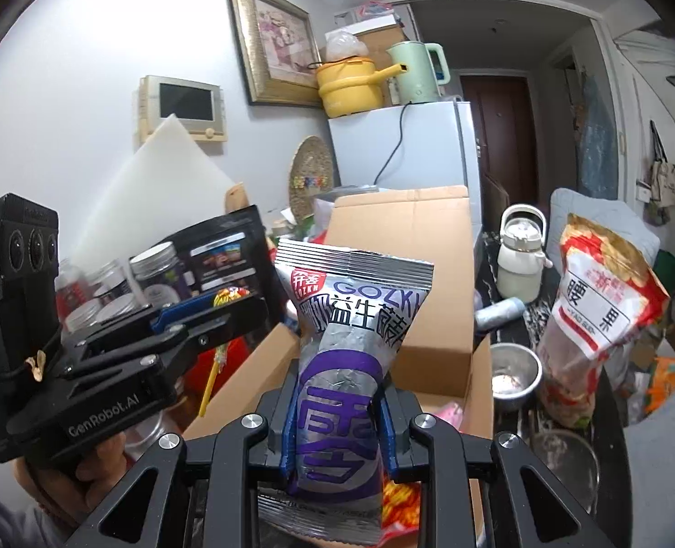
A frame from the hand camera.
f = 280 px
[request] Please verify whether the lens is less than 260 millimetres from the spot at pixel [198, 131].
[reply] No
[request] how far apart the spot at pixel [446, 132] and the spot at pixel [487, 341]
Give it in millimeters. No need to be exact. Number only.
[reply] 788
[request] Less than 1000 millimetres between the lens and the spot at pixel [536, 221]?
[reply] Yes
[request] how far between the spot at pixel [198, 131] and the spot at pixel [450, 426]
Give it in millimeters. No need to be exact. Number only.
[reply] 650
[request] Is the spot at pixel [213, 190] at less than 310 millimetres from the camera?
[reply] No
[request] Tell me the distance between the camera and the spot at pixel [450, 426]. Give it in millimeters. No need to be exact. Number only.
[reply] 70
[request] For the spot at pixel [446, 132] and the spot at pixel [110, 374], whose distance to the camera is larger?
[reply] spot at pixel [446, 132]
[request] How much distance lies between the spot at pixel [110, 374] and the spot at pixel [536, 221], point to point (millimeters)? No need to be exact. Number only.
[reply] 619
